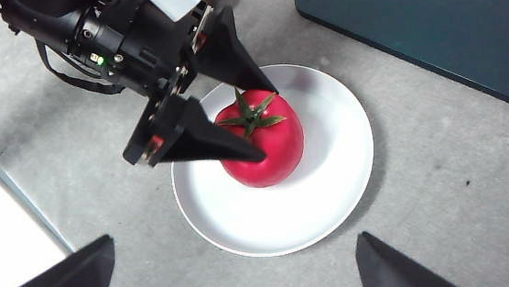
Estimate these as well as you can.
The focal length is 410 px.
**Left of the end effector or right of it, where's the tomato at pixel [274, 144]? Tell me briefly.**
In this image, the tomato at pixel [274, 144] sits on the gripper's right.

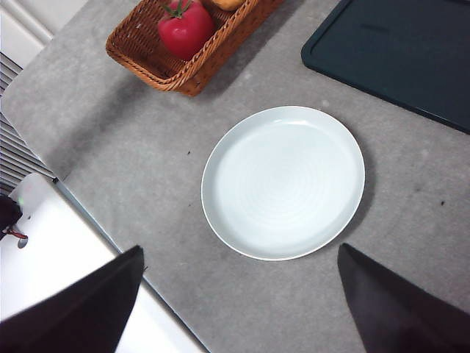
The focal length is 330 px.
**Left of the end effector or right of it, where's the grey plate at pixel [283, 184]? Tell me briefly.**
In this image, the grey plate at pixel [283, 184] sits on the gripper's right.

